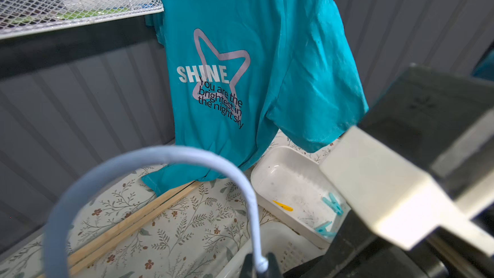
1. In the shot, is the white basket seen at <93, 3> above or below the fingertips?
The white basket seen at <93, 3> appears above the fingertips in the shot.
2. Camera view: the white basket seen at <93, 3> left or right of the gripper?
Looks like left.
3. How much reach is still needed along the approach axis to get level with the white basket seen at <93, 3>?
About 11.3 in along the axis.
